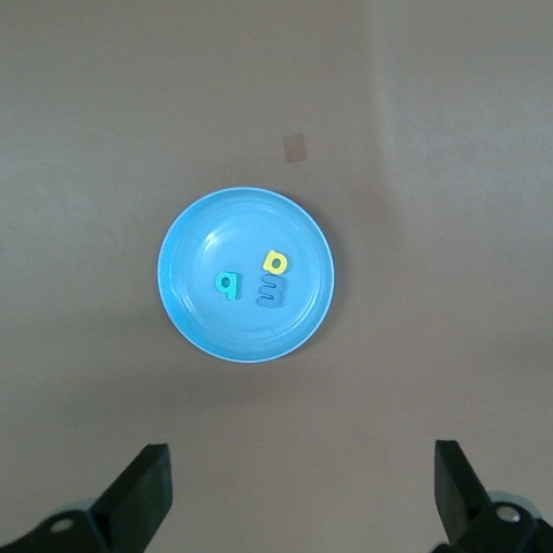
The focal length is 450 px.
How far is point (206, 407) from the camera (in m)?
0.546
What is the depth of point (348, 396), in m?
0.545
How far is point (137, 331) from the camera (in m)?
0.533
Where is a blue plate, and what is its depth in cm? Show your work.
Location: (197, 241)
Opposite edges: (158, 274), (334, 274)
Size in the image = 334 - 158 = 176 px
True size ≈ 19.8 cm
Distance = focal length · true size / size in the image = 450 · 19.8 / 176 = 50.6 cm
